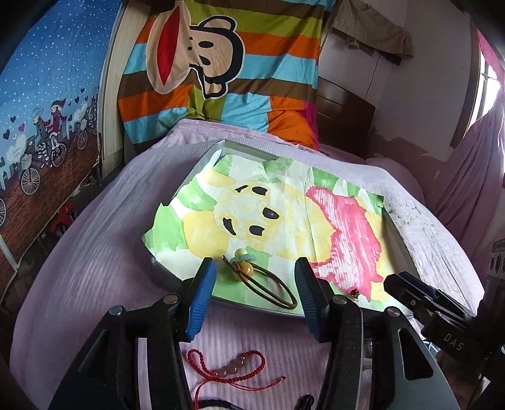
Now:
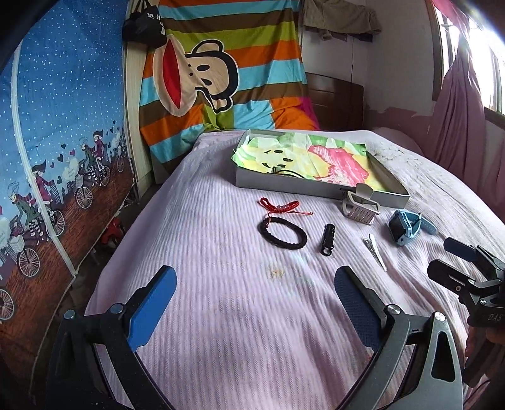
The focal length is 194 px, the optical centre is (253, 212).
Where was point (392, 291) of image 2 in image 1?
out of view
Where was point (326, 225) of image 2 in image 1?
[300, 399]
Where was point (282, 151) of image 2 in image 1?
[266, 192]
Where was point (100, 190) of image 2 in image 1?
[51, 172]
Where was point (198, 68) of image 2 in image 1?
[200, 43]
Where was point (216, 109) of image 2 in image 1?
[207, 94]
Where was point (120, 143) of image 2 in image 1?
[85, 115]
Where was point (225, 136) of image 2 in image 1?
[206, 129]
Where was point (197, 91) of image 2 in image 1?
[190, 69]
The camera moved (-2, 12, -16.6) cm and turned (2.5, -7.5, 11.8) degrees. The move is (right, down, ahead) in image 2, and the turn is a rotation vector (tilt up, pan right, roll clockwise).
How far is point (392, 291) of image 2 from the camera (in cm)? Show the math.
In image 1: out of view, so can't triangulate
Estimated depth ~ 16.1 cm
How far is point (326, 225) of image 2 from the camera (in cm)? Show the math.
In image 1: (300, 399)
Lens distortion: too large to triangulate
Estimated depth ~ 24.6 cm
